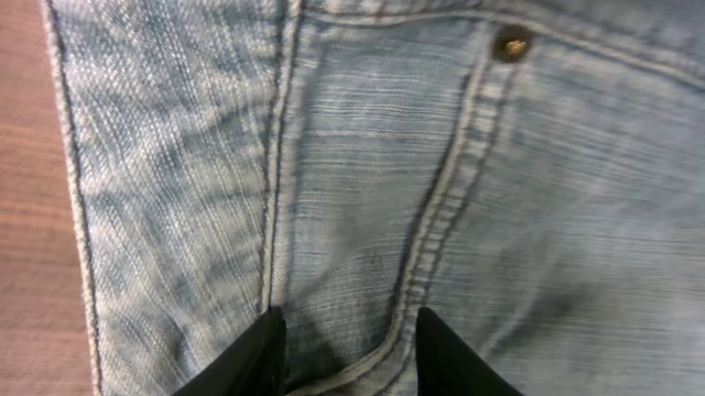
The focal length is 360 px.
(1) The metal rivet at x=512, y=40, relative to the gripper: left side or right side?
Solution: Right.
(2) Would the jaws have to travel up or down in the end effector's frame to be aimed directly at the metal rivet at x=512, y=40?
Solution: Up.
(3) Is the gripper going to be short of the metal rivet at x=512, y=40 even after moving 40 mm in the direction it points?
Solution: Yes.
